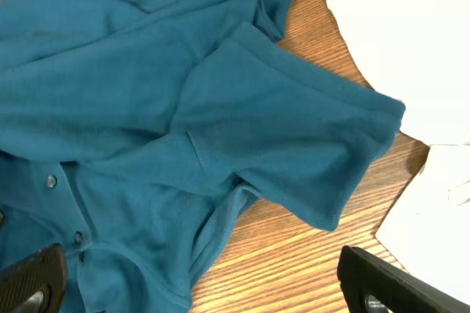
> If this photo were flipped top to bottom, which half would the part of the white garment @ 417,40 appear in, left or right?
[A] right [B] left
A
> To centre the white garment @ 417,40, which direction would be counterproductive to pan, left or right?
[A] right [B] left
B
